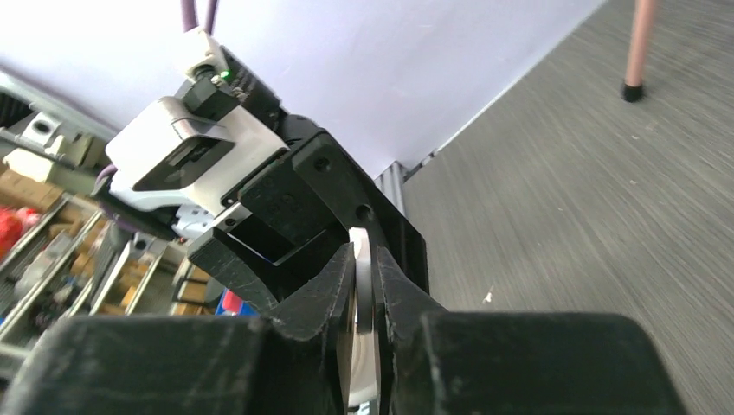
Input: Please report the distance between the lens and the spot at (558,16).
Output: 58.7 cm
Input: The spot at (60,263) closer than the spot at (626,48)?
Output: No
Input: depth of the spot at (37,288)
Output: 282.6 cm
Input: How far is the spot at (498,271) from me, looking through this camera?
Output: 43.9 cm
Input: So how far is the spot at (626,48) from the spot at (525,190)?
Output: 20.9 cm
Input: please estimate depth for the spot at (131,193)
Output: 43.4 cm
